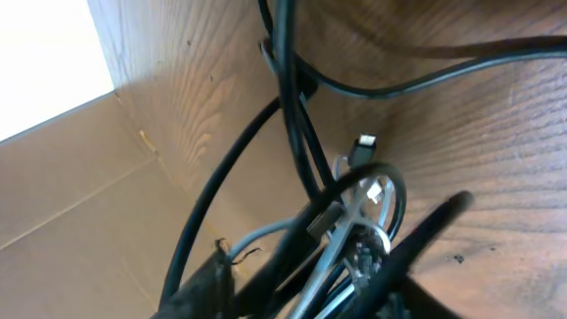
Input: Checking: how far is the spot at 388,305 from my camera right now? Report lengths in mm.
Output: Close to 65 millimetres.
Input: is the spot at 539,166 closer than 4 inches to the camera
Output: Nope
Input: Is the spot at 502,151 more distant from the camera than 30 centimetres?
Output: Nope
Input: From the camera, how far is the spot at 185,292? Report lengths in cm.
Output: 7.2 centimetres, roughly.
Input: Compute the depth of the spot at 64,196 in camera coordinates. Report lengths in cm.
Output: About 80.4 centimetres.
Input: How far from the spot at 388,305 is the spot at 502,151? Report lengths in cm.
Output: Around 10.2 centimetres.
